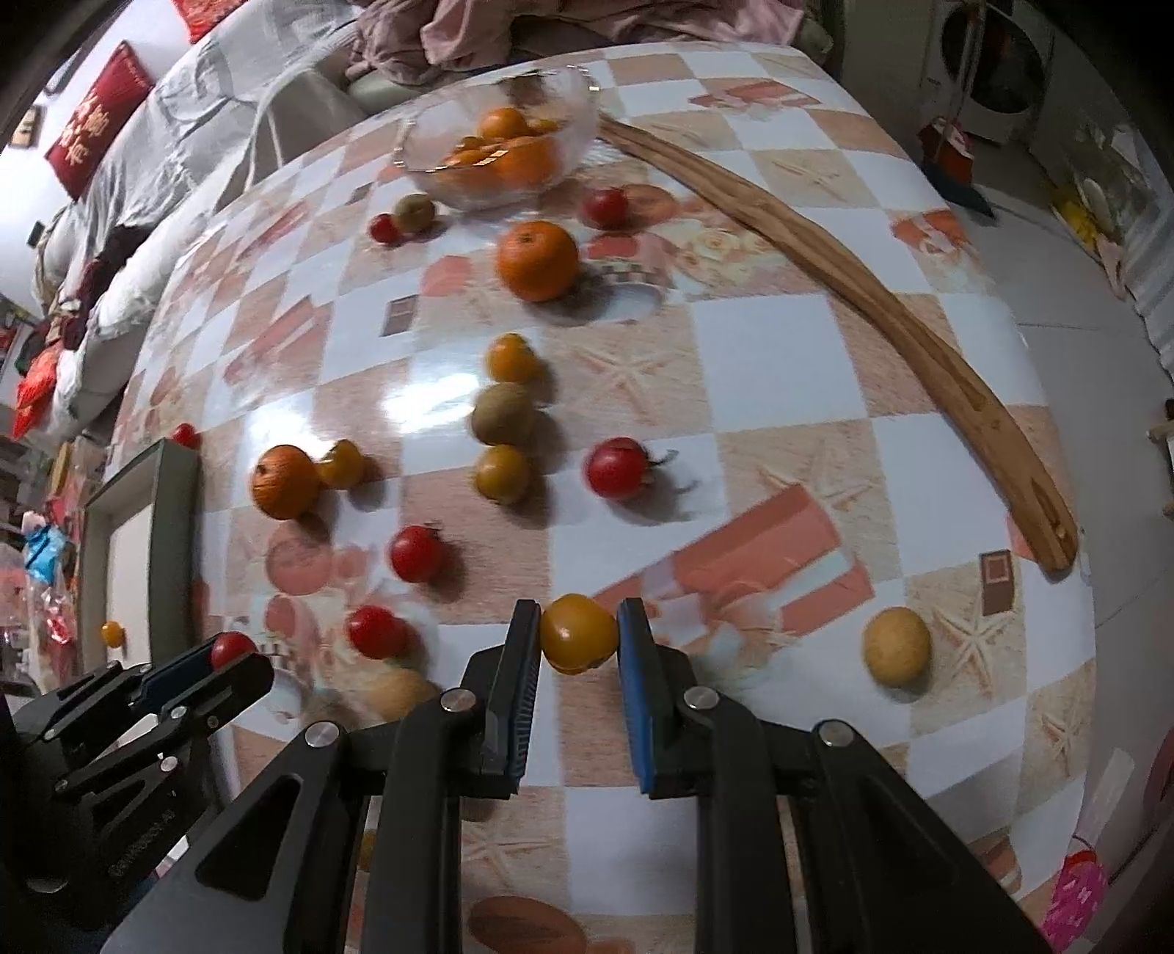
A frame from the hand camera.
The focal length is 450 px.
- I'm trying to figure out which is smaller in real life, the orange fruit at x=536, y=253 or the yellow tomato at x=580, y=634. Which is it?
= yellow tomato
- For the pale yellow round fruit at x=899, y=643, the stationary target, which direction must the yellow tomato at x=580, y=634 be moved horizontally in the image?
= right
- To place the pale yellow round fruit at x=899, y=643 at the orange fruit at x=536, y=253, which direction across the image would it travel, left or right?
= left
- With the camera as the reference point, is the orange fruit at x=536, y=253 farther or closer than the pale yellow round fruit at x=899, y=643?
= farther
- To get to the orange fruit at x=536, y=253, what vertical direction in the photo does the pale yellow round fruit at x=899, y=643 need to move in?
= up
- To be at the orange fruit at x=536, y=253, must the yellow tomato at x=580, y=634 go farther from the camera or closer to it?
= farther
